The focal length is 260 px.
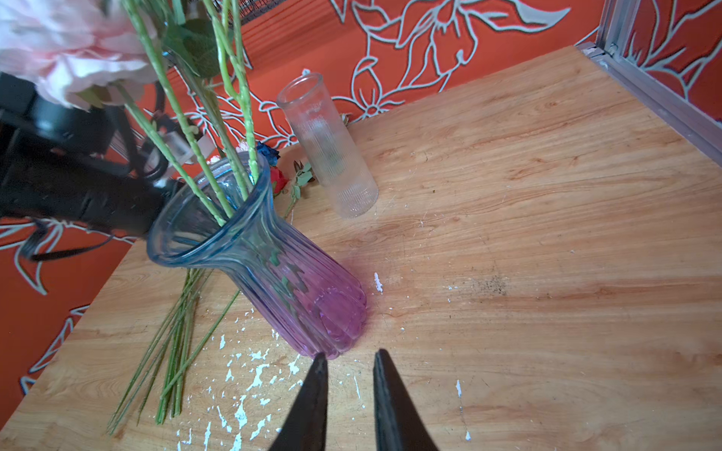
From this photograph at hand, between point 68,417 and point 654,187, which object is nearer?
point 654,187

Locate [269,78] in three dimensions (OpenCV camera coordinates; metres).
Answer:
(-0.219, -0.328, 0.589)

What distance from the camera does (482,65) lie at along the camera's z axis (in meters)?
0.537

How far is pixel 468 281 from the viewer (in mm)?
304

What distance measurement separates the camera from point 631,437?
0.199 meters

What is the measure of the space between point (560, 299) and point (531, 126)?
0.876 feet

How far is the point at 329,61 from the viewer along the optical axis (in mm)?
553

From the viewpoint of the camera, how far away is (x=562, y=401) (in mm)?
221

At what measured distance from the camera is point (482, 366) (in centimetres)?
25.3

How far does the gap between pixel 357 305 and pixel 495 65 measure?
1.791 feet

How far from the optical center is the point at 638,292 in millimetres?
244

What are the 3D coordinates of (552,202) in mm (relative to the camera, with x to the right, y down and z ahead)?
(235, -27, 322)

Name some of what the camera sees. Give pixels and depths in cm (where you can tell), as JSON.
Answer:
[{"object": "clear ribbed glass", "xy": [331, 155]}, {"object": "table", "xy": [548, 234], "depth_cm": 30.2}, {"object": "vase", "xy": [295, 281], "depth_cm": 22.7}]

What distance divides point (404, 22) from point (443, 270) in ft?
1.501

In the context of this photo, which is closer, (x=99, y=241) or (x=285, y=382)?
(x=285, y=382)

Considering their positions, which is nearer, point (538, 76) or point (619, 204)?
point (619, 204)

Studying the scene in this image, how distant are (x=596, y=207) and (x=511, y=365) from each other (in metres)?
0.198

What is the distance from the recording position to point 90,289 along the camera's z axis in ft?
2.100
